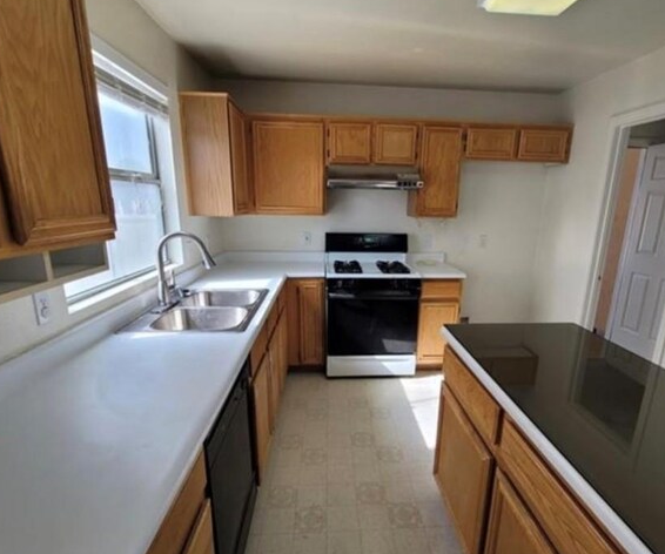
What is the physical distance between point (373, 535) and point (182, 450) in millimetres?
1222

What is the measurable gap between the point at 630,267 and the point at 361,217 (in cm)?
259

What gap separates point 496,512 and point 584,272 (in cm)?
238

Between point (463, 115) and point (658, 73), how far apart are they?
1.35 meters

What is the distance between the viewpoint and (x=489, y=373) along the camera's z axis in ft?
3.91

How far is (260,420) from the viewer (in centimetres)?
179

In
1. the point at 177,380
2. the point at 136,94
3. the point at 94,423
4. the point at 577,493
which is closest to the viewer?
the point at 577,493

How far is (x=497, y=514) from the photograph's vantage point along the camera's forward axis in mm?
1120

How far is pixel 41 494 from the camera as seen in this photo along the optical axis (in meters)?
0.71

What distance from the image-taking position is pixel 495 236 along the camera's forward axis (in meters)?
3.38

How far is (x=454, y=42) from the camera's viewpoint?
216cm

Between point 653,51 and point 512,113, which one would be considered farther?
point 512,113

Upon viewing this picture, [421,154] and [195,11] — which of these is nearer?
[195,11]

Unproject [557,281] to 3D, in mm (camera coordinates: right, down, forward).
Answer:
(2068, 39, 3125)

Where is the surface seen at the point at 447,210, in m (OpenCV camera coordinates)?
(1.02, -0.59, 3.04)

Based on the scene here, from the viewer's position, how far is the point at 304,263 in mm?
3245

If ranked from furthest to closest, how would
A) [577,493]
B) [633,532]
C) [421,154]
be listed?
[421,154], [577,493], [633,532]

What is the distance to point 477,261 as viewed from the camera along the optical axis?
3.42 m

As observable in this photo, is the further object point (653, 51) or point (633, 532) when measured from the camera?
point (653, 51)

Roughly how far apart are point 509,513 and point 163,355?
4.20 ft

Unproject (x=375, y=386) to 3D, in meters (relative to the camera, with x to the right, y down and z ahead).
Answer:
(0.36, 0.91, 2.86)

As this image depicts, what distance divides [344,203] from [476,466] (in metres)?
2.44

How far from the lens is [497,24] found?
74.8 inches
